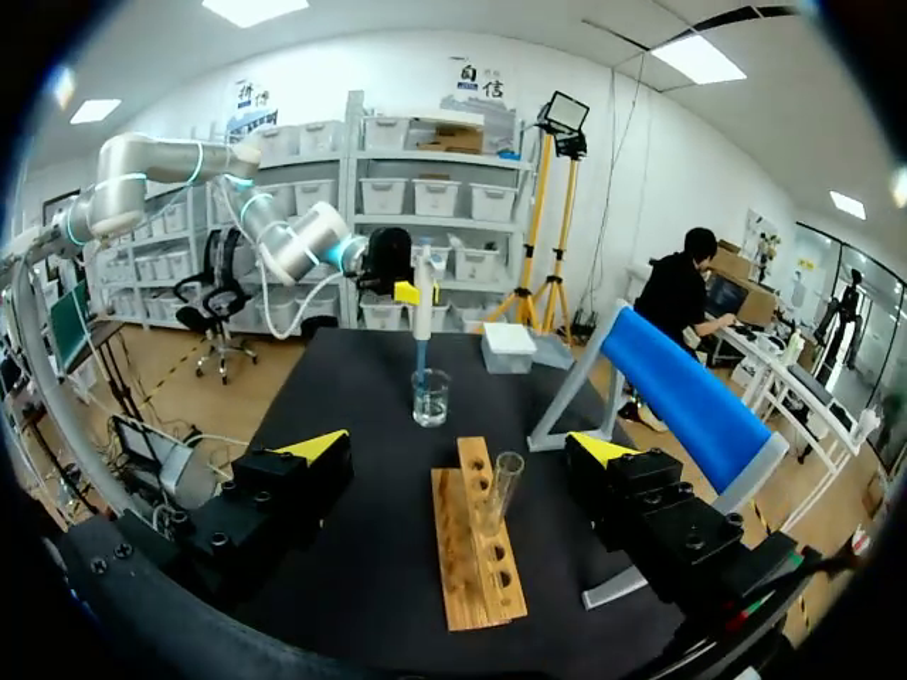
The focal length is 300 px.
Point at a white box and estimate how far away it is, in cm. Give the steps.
Position in the image: (435, 194)
Edge pixels: (415, 197), (457, 197)
Apparent size = 457 − 415 = 42 px
Physical size ≈ 25.2 cm
Depth = focal length × physical size ÷ apparent size = 300 × 25.2 ÷ 42 = 180.0 cm
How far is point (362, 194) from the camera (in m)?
1.758
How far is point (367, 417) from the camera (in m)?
0.502
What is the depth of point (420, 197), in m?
1.691
